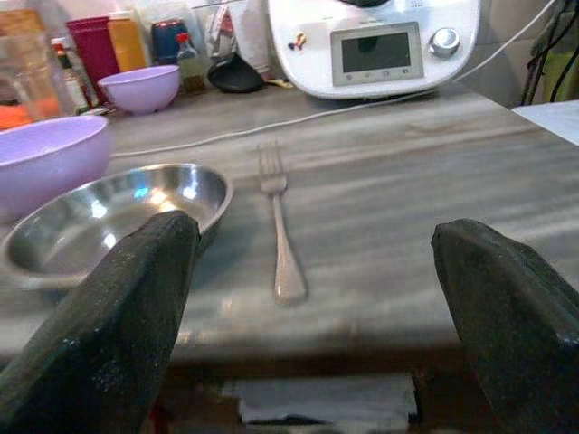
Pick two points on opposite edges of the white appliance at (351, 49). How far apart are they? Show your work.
Actual size ≈ 25.5 cm
Edges: (276, 49), (472, 49)
Size in pixels = 472 - 276 = 196 px
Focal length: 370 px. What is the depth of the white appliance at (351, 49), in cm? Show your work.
Distance = focal length · actual size / size in pixels = 370 · 25.5 / 196 = 48.1 cm
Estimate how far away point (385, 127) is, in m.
0.400
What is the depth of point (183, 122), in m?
0.530
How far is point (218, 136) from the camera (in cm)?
45.1
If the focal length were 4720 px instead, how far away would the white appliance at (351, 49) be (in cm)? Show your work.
Distance = focal length · actual size / size in pixels = 4720 · 25.5 / 196 = 614.1 cm
